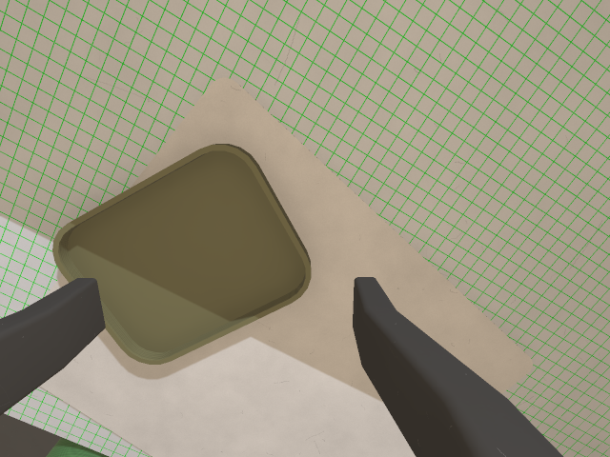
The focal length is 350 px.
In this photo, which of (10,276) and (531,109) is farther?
(10,276)

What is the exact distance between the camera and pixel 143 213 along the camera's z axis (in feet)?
0.759

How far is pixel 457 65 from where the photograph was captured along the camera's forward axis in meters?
0.212

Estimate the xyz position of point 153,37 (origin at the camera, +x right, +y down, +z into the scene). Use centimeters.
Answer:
(-9.0, -11.4, 20.6)

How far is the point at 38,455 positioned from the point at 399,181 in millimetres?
1416

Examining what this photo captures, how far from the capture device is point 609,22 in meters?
0.206

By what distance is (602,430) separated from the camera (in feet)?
0.960

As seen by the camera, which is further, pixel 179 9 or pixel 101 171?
pixel 101 171

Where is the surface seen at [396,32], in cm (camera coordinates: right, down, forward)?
(5.5, -11.7, 20.7)

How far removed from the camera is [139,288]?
0.247 metres

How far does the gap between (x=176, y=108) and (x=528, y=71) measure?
219mm

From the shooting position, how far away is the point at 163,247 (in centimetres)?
23.8

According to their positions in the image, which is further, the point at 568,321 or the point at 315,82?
the point at 568,321

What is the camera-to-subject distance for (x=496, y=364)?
271 mm

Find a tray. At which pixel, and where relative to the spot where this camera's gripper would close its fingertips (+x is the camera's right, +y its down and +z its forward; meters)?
[187,254], offset (-0.054, -0.009, 0.117)

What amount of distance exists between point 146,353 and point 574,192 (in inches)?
12.74

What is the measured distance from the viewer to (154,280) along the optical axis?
0.245m

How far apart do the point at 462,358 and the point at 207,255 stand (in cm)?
20.9
